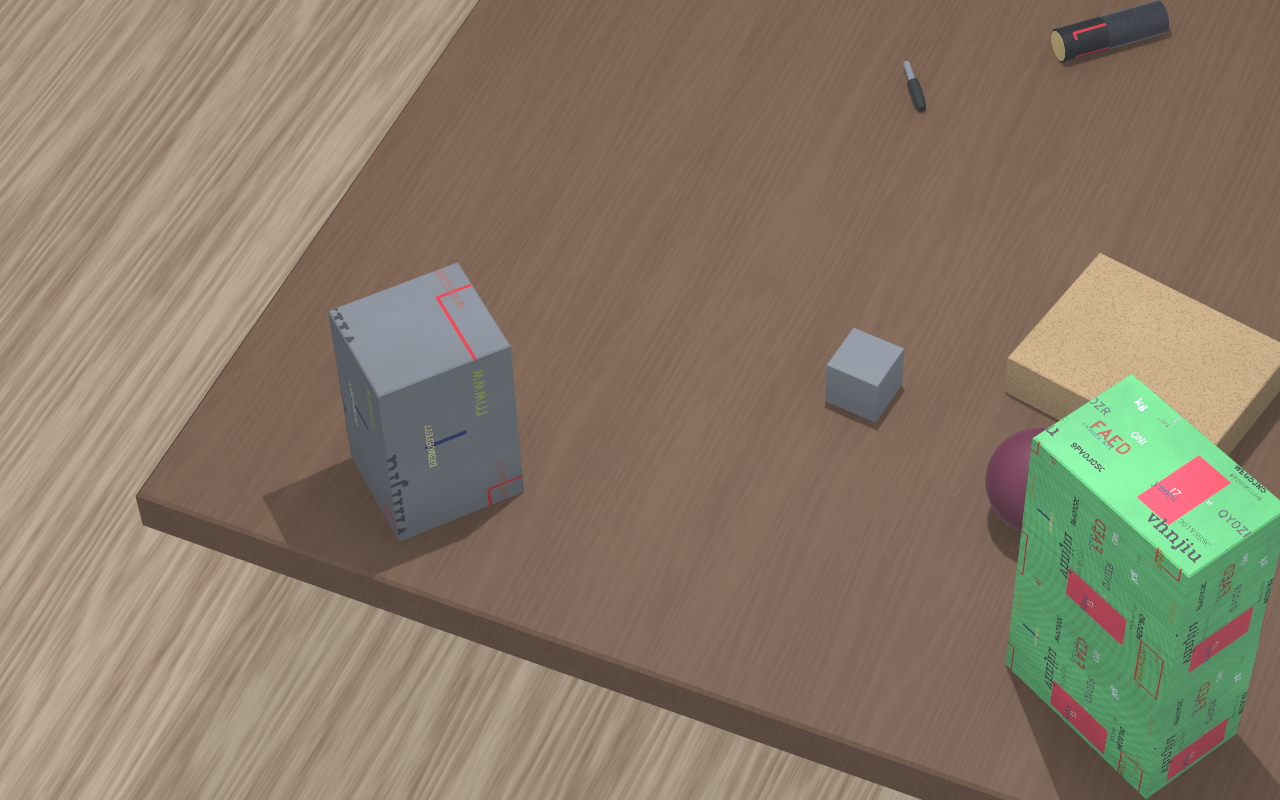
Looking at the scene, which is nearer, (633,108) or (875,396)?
(875,396)

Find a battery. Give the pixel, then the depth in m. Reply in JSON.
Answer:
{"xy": [1109, 31], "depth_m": 1.791}

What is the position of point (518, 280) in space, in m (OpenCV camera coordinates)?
(-0.070, -0.069, 1.697)

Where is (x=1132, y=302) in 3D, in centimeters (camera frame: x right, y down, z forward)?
(27.3, -5.4, 163.4)

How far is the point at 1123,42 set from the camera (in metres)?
1.798

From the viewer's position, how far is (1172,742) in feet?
4.710

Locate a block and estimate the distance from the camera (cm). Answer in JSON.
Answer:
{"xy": [864, 374], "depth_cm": 160.3}

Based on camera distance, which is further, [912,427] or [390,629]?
[390,629]

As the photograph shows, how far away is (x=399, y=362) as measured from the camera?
1499 mm

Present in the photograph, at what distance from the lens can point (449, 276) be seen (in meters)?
1.536

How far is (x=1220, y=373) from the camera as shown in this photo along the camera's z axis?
5.246 feet

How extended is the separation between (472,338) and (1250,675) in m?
0.424

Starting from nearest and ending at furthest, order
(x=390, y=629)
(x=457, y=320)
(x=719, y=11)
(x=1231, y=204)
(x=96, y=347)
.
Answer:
(x=457, y=320) → (x=1231, y=204) → (x=719, y=11) → (x=390, y=629) → (x=96, y=347)

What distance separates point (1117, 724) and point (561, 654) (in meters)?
0.292

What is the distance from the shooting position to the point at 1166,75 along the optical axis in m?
1.791

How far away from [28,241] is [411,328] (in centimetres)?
135.9

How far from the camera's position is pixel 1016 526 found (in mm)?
1548

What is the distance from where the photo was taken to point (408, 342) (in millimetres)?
1507

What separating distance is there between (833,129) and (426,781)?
83.0cm
